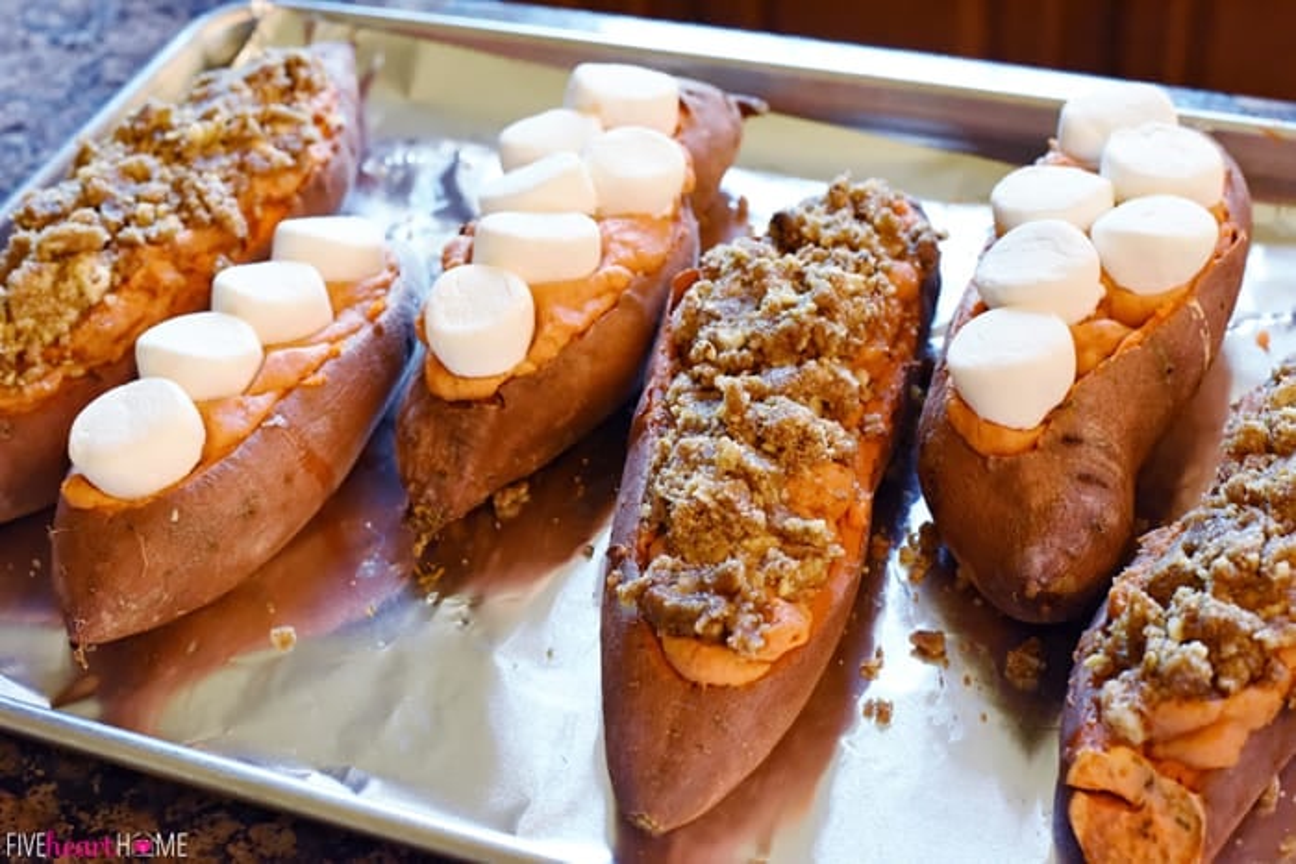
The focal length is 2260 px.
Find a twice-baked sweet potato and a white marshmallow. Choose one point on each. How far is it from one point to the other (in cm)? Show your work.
Twice-baked sweet potato: at (752, 491), depth: about 45.6 cm
White marshmallow: at (137, 439), depth: about 48.3 cm
Offset across the image: about 13.0 cm
Depth offset = 48.3 - 45.6 = 2.7 cm
Distance = sqrt(offset across the image^2 + depth offset^2) = sqrt(13.0^2 + 2.7^2) = 13.3 cm
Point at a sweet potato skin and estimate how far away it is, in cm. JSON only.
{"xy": [684, 713], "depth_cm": 43.7}
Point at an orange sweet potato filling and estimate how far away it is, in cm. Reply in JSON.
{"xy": [813, 500], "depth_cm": 46.0}
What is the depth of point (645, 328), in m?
0.524
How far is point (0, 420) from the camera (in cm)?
51.5
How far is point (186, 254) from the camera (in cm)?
54.2
